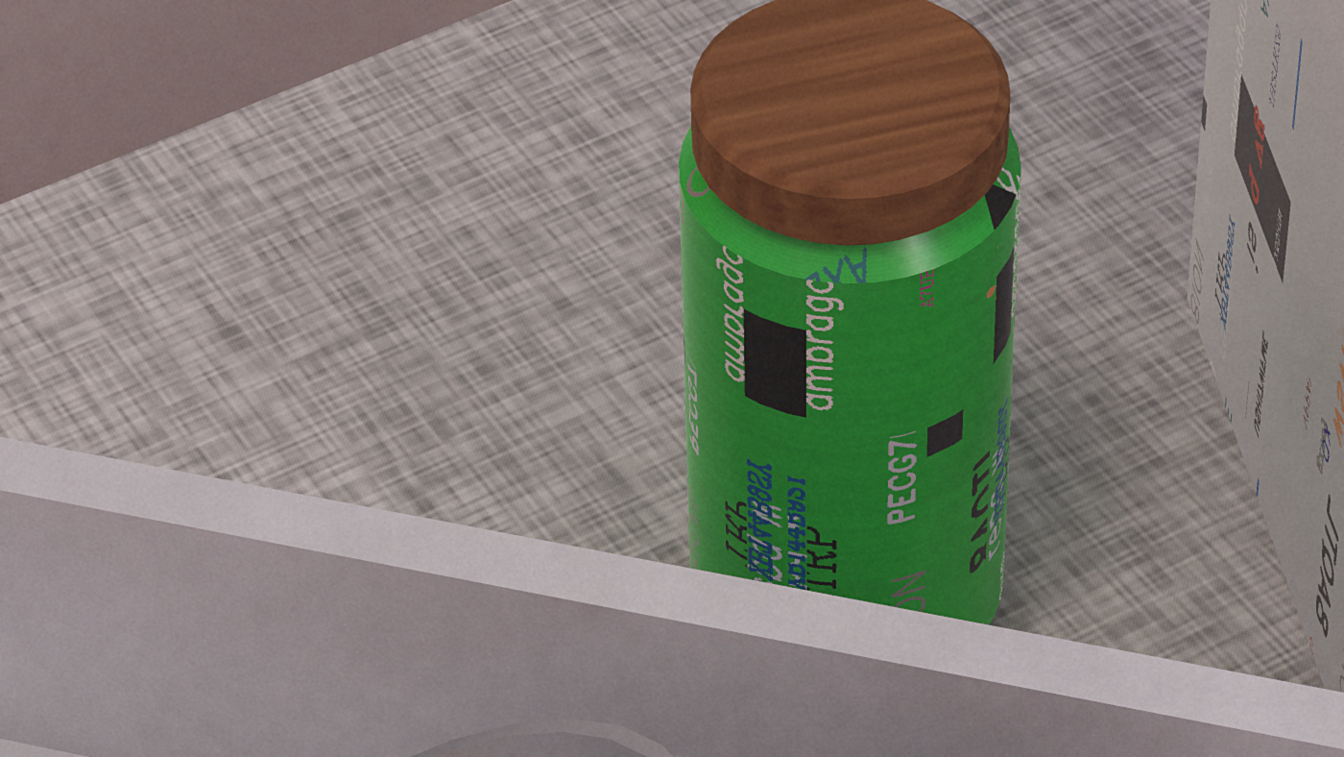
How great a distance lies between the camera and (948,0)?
1042 millimetres

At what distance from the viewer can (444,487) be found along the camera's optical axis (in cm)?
93.6

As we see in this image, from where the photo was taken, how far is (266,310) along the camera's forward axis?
97.4 centimetres

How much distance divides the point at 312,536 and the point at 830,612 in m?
0.095

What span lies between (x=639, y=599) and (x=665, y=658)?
0.012 m

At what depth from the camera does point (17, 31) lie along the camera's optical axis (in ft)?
4.109

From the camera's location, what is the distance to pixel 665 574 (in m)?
0.815

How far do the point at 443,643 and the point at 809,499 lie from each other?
0.245ft

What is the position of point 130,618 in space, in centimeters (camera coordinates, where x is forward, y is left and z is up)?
(84.9, 10.1, -4.4)

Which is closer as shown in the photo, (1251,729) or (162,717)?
(1251,729)

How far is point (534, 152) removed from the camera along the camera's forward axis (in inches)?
39.69

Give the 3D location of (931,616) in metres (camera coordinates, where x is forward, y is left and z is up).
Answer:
(0.807, -0.046, -0.042)

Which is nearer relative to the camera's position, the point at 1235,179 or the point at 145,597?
the point at 145,597

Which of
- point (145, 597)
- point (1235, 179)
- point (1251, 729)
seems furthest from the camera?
point (1235, 179)

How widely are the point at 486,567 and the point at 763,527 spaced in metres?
0.067

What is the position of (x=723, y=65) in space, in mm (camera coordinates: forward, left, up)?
(821, -9, 56)

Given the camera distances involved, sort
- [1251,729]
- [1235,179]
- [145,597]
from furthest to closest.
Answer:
[1235,179]
[145,597]
[1251,729]

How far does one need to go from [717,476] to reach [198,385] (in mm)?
146

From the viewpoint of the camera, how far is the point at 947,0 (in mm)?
1042

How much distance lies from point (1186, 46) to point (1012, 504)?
0.149 m

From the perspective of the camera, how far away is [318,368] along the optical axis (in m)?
0.961

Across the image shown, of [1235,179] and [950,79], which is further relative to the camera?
[1235,179]

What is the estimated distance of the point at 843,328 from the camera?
81.7 centimetres
